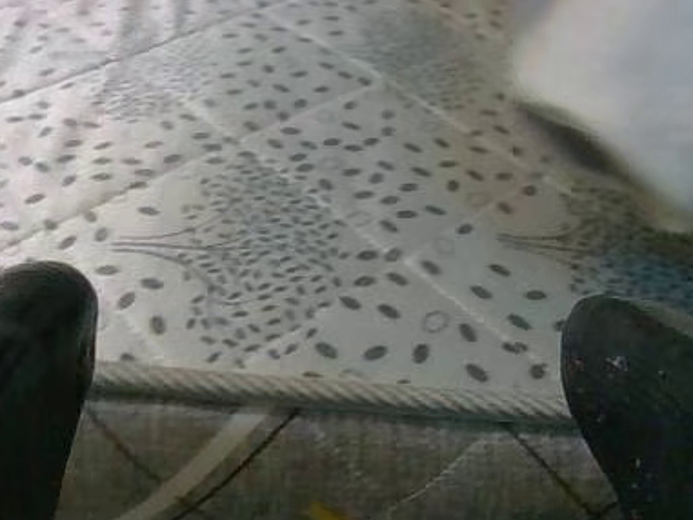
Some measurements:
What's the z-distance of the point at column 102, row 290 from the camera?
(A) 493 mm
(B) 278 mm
B
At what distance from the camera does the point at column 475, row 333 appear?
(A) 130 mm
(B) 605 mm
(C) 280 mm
C
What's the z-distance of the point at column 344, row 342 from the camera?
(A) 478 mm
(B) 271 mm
B
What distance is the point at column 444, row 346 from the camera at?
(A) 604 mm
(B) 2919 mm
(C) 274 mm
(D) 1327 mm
C
